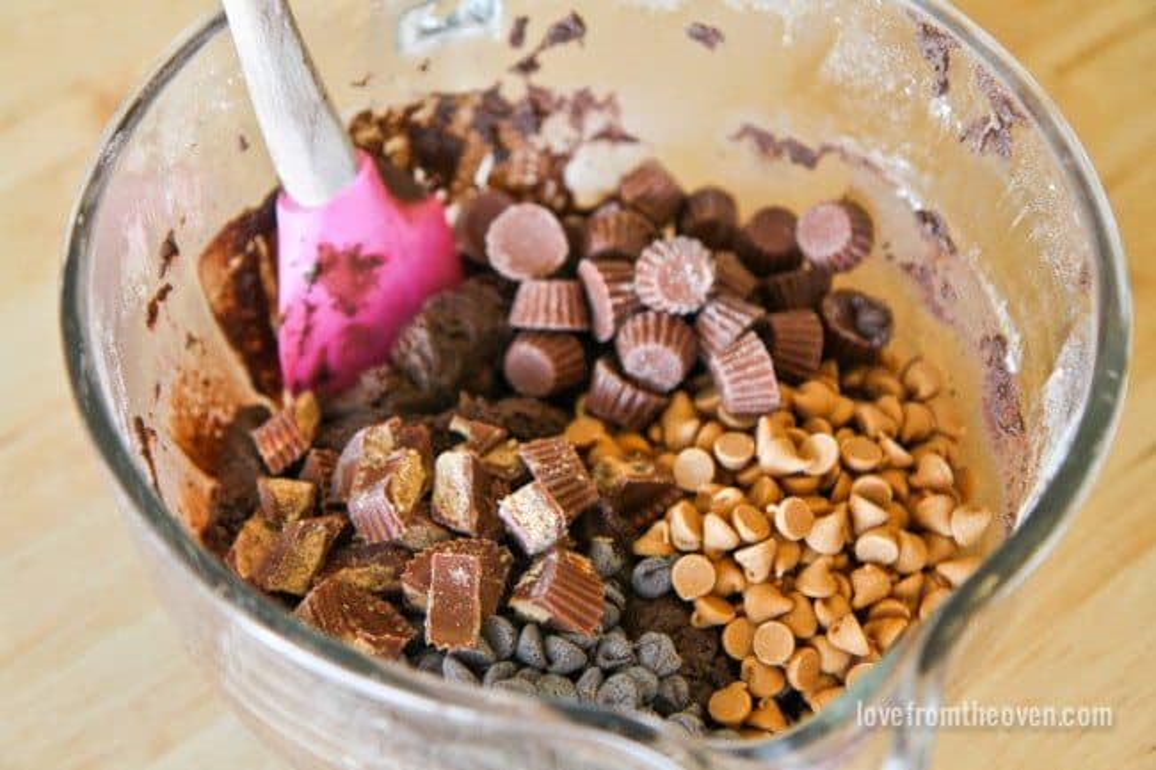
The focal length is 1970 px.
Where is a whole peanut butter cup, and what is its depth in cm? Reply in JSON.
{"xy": [545, 363], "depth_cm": 54.7}
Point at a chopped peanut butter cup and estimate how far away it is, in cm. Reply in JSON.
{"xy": [561, 593], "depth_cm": 47.5}
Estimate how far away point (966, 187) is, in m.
0.519
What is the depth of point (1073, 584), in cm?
51.8
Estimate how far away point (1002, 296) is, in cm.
50.9
